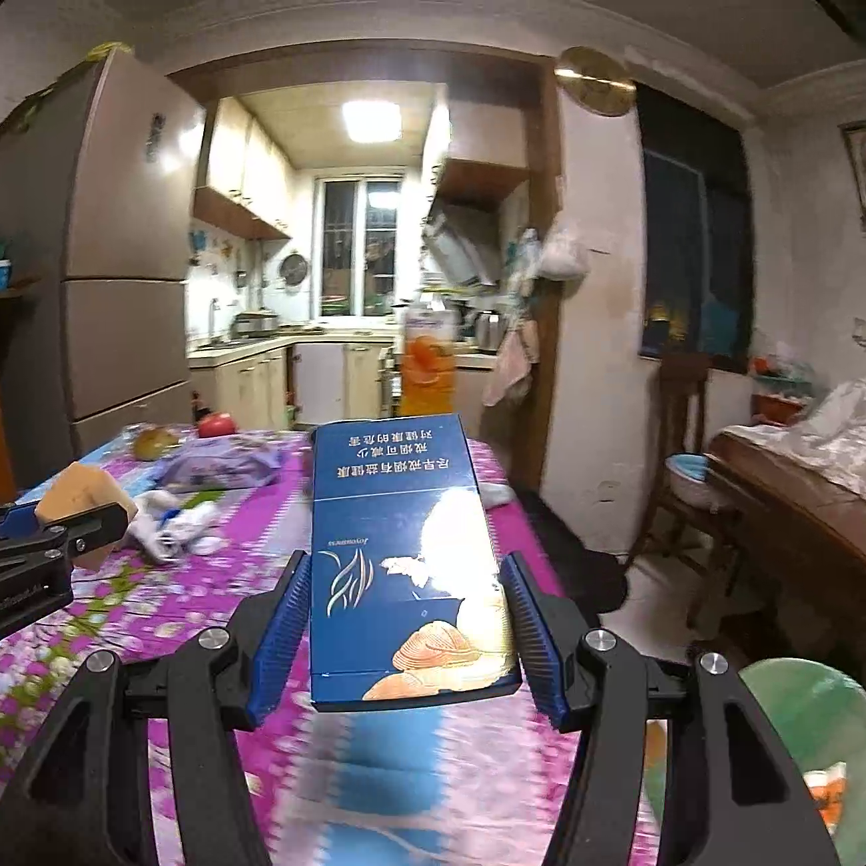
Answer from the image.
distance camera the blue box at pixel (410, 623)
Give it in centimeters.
9.8

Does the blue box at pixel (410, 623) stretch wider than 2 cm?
yep

